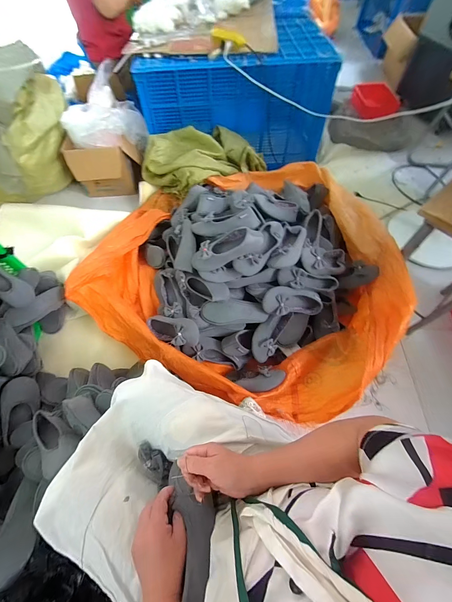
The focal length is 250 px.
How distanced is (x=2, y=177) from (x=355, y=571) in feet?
5.905

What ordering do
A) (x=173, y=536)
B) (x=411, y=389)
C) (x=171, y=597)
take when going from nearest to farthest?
1. (x=171, y=597)
2. (x=173, y=536)
3. (x=411, y=389)

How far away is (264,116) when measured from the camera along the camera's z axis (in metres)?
1.359

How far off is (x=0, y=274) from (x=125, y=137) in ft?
3.247

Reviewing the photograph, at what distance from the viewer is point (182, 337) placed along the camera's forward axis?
0.846 meters

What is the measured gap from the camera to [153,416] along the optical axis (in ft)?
1.611

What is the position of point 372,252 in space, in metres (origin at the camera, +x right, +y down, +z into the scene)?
(0.560, -0.187, 0.951)

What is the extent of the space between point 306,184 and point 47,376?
1439mm

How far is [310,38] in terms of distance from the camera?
1384mm

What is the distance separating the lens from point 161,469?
49.8 cm

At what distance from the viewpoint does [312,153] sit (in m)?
1.632

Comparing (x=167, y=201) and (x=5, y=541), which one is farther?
(x=167, y=201)

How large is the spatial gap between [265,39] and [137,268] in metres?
1.367

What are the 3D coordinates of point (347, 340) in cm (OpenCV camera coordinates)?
(43.7, 14.4, 89.6)

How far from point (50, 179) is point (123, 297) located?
924 mm

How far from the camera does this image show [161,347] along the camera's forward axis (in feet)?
2.723

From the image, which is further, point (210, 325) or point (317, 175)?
point (317, 175)

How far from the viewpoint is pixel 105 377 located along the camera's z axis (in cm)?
85.7

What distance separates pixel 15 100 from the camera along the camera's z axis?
113.0cm

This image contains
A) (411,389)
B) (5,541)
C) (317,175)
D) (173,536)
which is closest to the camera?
(173,536)

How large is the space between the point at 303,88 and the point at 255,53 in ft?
1.238

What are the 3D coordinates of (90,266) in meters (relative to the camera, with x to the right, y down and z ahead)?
(-0.548, -0.140, 1.007)
